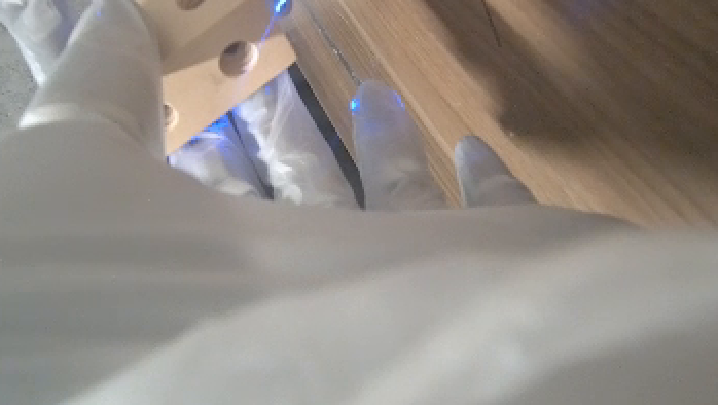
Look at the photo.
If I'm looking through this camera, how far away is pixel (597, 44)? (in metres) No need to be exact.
0.14 metres
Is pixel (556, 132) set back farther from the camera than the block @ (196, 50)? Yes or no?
Yes
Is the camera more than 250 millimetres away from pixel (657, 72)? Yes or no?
No
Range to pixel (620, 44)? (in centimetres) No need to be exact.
13 centimetres
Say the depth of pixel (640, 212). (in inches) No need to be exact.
6 inches
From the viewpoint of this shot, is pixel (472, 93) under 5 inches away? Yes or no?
No
